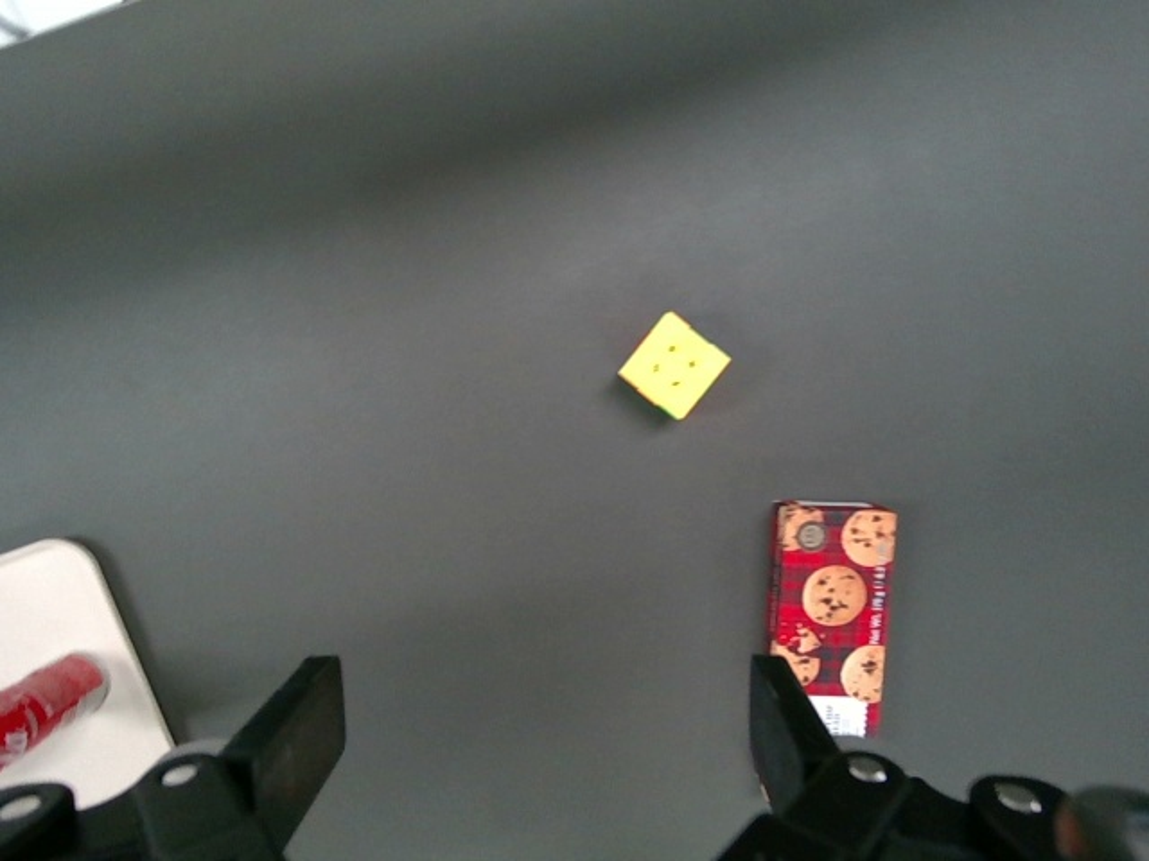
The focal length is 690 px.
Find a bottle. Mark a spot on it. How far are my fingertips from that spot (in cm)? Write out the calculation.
Where the fingertips would meet: pixel (539, 668), depth ≈ 15.5 cm
Bottle: pixel (47, 705), depth ≈ 51.1 cm
Forward = object depth - fingertip depth = 51.1 - 15.5 = 35.6 cm
Right of the fingertips ≈ -38.9 cm
Down from the fingertips ≈ 15.2 cm
Distance = √(forward² + right² + down²) = √(35.6² + (-38.9)² + 15.2²) = 54.9 cm
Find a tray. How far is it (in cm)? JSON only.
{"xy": [63, 612], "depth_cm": 56.6}
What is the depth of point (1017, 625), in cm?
56.7
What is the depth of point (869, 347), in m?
0.545
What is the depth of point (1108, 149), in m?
0.530
